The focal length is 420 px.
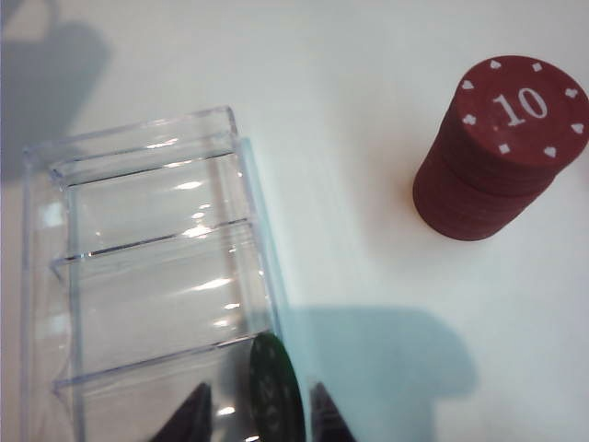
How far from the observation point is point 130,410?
0.14 m

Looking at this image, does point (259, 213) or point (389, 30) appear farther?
point (389, 30)

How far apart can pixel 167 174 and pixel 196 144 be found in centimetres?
1.8

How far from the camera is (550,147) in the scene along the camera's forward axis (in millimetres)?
113

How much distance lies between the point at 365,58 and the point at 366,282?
0.11 meters

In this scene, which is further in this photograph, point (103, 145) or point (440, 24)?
point (440, 24)

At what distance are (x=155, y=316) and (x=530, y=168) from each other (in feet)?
0.42

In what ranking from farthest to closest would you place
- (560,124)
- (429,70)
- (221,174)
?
(429,70) → (221,174) → (560,124)

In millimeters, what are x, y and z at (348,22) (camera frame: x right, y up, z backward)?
(24, 96, -206)

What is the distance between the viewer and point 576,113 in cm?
11.7

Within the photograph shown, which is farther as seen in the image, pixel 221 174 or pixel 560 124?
pixel 221 174

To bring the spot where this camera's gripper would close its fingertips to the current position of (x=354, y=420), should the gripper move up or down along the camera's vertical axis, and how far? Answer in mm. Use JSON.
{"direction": "down", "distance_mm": 28}

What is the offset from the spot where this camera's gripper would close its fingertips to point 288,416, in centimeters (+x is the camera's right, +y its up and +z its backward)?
(0.6, -1.3, -1.2)

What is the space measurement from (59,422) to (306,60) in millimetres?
173

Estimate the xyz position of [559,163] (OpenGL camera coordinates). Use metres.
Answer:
(0.069, 0.015, -0.112)

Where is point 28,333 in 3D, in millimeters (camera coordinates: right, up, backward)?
(-95, -40, -148)

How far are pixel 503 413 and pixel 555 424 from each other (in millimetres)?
17

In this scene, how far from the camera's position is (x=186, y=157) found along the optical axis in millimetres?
176

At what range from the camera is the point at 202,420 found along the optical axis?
7.9 centimetres

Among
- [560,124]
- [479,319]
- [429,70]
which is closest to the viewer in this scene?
[560,124]

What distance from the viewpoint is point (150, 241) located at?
0.527ft

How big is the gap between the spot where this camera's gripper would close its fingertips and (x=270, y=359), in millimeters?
22

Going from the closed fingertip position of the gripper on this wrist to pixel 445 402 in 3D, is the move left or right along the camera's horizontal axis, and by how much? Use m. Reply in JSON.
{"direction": "right", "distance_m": 0.057}

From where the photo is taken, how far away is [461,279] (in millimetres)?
154

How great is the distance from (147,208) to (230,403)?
0.08 metres

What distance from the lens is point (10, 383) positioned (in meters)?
0.14

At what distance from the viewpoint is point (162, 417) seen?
0.14 metres
